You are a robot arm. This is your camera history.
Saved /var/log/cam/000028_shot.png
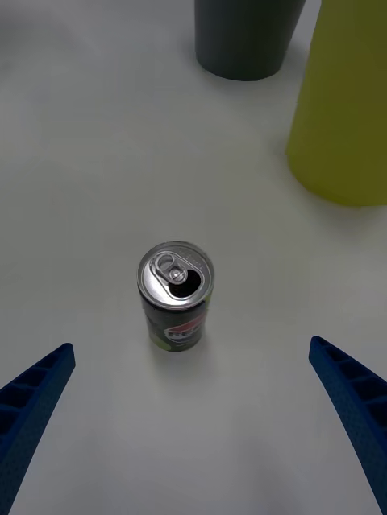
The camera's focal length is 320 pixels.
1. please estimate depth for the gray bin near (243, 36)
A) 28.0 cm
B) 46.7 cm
B)
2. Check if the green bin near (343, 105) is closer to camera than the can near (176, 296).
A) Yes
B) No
B)
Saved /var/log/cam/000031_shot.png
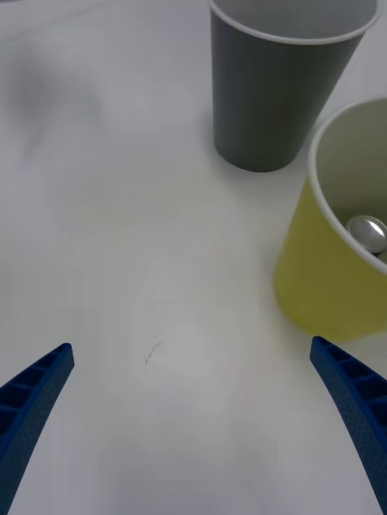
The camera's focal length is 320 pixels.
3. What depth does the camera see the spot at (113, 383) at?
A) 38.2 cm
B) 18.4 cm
A)
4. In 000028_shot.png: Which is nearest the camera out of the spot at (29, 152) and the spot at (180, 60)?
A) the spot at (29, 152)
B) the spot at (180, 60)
A)
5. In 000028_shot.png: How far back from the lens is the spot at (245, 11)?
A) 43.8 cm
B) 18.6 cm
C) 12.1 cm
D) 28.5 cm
A)
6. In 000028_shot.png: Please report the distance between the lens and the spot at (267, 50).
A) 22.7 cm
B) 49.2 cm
B)
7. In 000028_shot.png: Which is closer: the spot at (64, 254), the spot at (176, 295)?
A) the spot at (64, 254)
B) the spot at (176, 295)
B)
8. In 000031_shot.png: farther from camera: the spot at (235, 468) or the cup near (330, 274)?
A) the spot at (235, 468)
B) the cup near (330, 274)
A)
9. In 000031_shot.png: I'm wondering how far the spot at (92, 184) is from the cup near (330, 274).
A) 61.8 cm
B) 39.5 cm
B)
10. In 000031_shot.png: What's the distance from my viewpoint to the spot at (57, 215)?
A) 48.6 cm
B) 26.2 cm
A)
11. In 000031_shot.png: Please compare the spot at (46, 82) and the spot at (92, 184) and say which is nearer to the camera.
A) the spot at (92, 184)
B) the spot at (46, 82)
A)
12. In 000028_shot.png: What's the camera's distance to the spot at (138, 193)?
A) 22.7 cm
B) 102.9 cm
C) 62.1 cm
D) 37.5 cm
D)
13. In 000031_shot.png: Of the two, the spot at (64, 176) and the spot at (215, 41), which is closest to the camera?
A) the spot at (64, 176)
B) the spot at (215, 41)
B)
